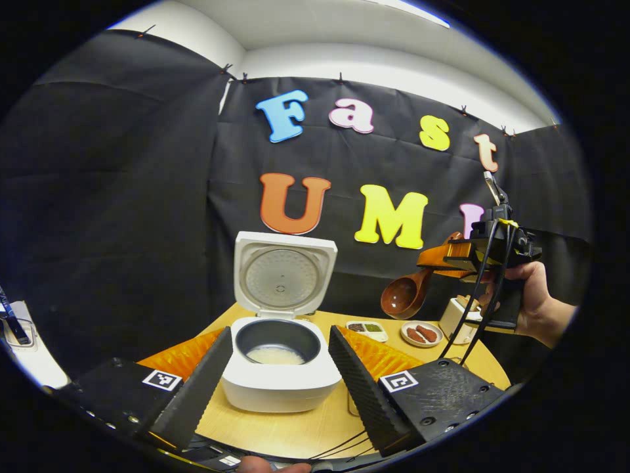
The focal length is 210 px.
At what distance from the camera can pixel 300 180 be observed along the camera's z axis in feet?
2.917

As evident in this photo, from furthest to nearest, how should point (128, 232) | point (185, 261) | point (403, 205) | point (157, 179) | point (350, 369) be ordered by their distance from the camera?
1. point (403, 205)
2. point (185, 261)
3. point (157, 179)
4. point (128, 232)
5. point (350, 369)

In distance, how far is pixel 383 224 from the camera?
0.896 m

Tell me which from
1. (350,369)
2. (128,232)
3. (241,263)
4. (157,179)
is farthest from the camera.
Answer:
(157,179)

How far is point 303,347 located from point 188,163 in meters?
0.887

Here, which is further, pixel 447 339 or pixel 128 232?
pixel 447 339

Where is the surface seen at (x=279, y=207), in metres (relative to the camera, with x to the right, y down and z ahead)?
(-0.155, -0.146, 0.900)

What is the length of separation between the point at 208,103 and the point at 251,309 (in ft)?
3.435

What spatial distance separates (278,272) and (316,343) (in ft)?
0.667

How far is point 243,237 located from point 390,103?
3.409 ft

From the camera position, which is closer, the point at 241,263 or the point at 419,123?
the point at 241,263

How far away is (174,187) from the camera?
2.243 feet

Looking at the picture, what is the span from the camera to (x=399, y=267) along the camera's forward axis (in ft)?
3.006

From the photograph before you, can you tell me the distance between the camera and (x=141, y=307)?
55.4 centimetres

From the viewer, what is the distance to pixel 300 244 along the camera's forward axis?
43.9 cm

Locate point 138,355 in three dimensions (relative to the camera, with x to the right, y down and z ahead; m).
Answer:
(-0.705, 0.569, 0.489)

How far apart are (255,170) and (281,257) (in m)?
0.618

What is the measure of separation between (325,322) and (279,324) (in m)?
0.314

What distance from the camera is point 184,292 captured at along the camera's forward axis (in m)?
0.776

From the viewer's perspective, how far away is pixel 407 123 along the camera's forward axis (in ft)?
2.732

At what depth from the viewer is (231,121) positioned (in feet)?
2.775

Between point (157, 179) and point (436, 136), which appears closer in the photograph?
point (157, 179)

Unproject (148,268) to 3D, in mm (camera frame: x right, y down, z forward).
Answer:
(-621, 139, 599)
